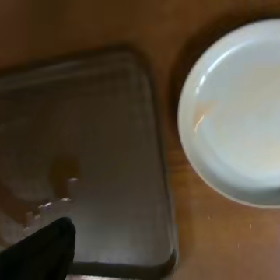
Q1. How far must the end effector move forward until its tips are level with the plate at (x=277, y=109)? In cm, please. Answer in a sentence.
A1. The fingertips would draw even with the plate at (x=277, y=109) after a forward move of 18.7 cm.

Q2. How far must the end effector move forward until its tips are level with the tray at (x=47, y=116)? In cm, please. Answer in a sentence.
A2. The fingertips would draw even with the tray at (x=47, y=116) after a forward move of 27.1 cm.

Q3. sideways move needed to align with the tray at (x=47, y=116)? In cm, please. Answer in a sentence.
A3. Measured sideways from the fingers, the position of the tray at (x=47, y=116) is 19.0 cm to the left.

